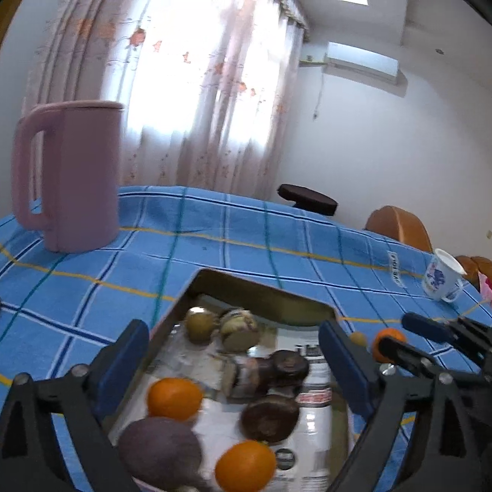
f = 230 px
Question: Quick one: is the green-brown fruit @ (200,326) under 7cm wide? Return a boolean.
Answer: true

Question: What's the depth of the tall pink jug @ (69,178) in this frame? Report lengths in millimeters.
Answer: roughly 233mm

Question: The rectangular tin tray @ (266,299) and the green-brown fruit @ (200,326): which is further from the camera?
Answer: the rectangular tin tray

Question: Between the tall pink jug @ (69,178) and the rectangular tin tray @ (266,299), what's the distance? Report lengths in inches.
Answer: roughly 11.3in

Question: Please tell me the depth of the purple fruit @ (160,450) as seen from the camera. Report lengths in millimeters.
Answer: roughly 78mm

